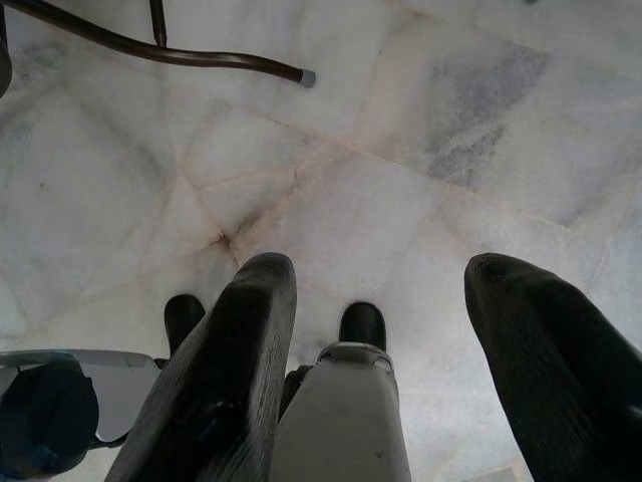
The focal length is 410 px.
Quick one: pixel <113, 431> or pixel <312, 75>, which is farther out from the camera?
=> pixel <312, 75>
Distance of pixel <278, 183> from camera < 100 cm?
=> yes
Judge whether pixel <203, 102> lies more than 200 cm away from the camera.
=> no
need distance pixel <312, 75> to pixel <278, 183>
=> 19.3 cm
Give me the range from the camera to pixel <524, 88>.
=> 65.1 cm
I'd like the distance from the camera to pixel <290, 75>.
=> 65.1 cm
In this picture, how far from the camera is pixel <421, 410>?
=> 62.3 cm
